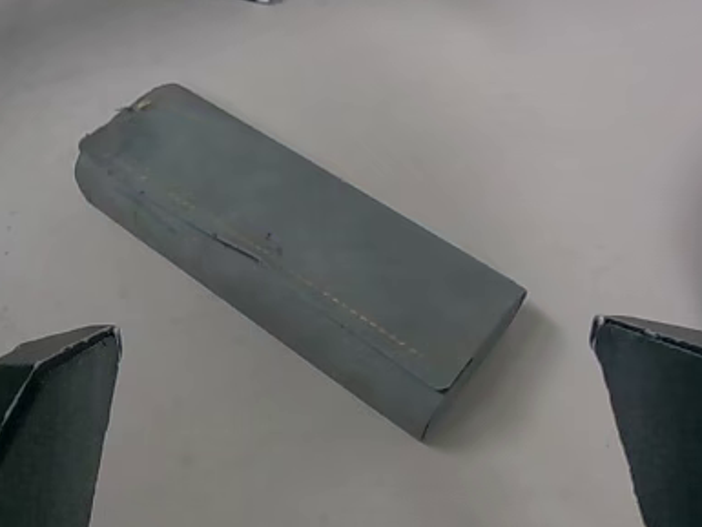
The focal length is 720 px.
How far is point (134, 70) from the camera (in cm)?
31.5
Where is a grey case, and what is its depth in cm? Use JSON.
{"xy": [369, 296], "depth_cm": 22.0}
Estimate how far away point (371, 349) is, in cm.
20.9
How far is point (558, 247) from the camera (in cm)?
25.5
